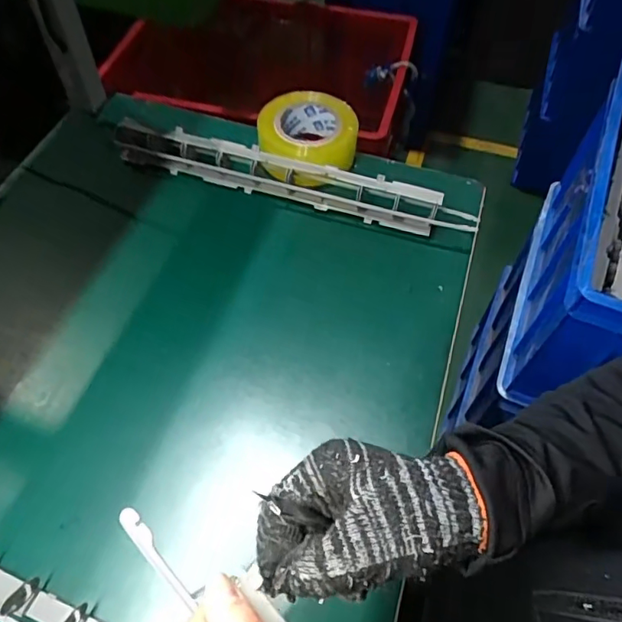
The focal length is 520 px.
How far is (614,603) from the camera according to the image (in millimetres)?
208

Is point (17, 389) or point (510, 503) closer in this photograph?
point (510, 503)

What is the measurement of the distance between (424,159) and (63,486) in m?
1.840

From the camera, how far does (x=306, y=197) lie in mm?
658

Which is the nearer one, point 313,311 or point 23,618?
point 23,618

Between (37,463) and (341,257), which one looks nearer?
(37,463)

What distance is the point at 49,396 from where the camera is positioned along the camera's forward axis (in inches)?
21.16

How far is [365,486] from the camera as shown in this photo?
261 mm

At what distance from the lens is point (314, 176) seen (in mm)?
658

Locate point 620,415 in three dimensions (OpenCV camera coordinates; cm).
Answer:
(18.4, 6.2, 31.1)

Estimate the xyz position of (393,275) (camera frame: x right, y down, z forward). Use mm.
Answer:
(100, -43, 629)

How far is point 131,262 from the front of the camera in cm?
61.8

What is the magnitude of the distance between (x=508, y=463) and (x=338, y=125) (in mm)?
556

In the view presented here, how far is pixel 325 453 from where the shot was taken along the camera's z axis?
0.277 metres

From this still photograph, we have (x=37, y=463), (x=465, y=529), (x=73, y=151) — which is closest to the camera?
(x=465, y=529)

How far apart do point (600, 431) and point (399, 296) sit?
325 millimetres

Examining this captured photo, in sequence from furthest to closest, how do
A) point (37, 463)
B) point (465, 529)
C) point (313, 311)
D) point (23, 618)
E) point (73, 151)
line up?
1. point (73, 151)
2. point (313, 311)
3. point (37, 463)
4. point (23, 618)
5. point (465, 529)

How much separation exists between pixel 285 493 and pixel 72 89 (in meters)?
0.700

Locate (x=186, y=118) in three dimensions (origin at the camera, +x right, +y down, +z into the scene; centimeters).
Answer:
(-18.9, -29.2, 79.3)

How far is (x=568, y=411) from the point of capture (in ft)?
1.032

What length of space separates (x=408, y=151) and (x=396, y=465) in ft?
5.972

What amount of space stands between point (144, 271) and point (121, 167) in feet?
0.589

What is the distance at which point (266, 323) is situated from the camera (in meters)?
0.589
